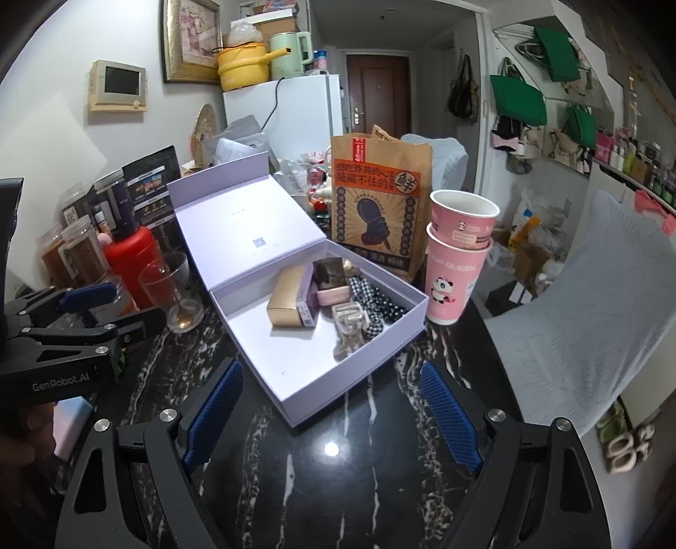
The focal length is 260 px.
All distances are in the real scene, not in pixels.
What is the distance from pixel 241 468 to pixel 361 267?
329mm

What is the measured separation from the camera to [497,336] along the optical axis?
0.636m

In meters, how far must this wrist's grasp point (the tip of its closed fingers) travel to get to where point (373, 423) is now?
0.169

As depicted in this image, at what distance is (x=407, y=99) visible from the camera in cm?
302.3

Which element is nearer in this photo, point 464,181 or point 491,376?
point 491,376

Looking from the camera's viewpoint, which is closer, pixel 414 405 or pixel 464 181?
pixel 414 405

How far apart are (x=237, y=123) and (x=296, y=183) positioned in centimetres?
26.6

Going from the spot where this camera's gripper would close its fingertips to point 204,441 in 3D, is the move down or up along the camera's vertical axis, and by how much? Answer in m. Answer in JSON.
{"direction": "down", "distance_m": 0.018}

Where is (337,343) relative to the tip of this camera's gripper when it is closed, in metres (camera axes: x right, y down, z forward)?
(0.005, 0.037, 0.211)

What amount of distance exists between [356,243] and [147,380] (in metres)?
0.407

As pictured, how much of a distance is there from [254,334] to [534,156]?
7.439ft

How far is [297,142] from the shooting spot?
98.7cm

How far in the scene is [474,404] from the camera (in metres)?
0.081

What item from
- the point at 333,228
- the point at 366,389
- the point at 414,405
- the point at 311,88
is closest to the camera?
the point at 414,405

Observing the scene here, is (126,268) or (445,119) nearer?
(126,268)

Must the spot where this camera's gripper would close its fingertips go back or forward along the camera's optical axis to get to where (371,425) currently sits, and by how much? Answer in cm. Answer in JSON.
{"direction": "forward", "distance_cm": 12.1}

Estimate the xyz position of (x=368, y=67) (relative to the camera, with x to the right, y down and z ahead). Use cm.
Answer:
(51.3, -319.3, 272.5)

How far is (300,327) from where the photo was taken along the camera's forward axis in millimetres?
366

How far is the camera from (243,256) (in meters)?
0.399

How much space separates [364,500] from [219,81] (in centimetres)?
145.1

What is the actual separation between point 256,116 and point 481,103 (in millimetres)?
1542

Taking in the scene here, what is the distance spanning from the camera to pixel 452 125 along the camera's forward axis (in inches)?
79.91

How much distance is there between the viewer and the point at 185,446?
63mm

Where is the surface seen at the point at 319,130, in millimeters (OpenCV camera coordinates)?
(-57, -674, 962)

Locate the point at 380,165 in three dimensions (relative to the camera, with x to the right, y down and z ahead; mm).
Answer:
(68, -177, 342)

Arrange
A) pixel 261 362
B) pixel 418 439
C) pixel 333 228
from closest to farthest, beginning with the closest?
1. pixel 418 439
2. pixel 261 362
3. pixel 333 228

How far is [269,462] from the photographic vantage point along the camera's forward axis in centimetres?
22.0
